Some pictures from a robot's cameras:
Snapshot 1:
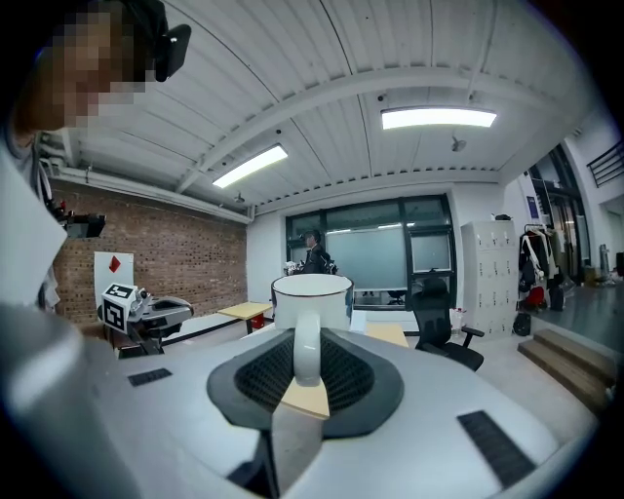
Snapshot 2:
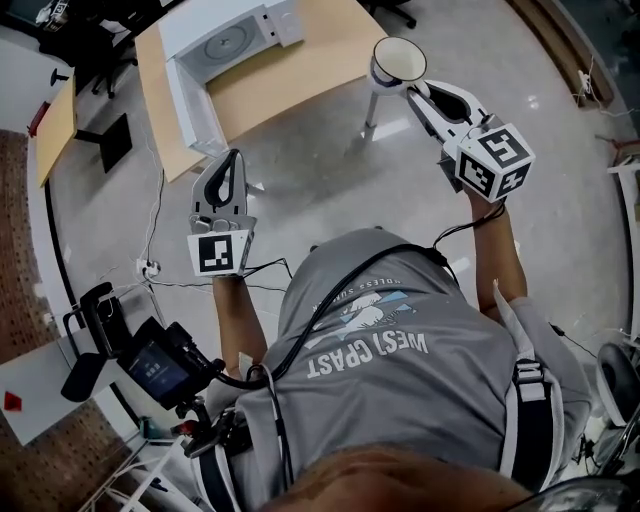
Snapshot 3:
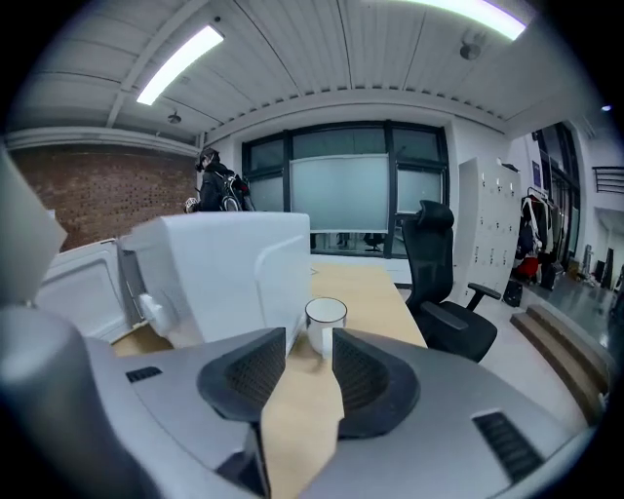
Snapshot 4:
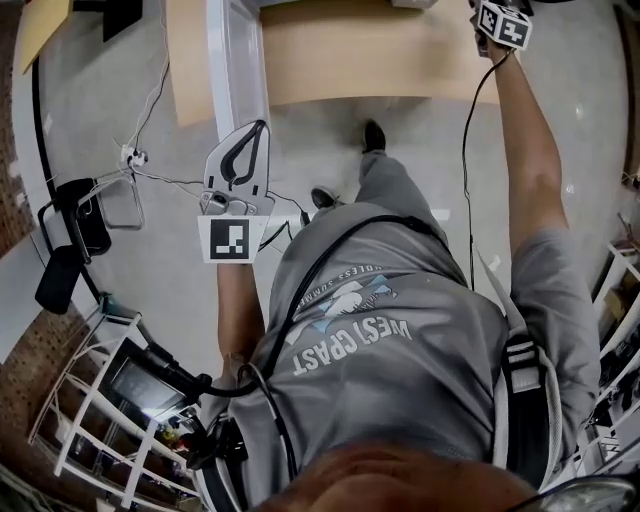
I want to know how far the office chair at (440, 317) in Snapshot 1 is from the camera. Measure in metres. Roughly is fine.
approximately 1.2 metres
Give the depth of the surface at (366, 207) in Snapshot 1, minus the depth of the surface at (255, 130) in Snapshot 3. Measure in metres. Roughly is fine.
1.0 metres
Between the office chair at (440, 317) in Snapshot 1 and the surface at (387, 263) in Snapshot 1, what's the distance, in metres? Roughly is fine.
approximately 1.8 metres
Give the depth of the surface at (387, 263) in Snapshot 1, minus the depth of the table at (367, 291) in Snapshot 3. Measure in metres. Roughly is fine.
2.3 metres
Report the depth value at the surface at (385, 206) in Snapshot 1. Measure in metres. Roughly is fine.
approximately 3.0 metres
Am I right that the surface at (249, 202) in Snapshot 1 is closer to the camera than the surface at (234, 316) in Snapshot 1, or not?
no
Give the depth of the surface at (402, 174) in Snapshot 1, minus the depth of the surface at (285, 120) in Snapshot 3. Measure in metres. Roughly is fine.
0.5 metres
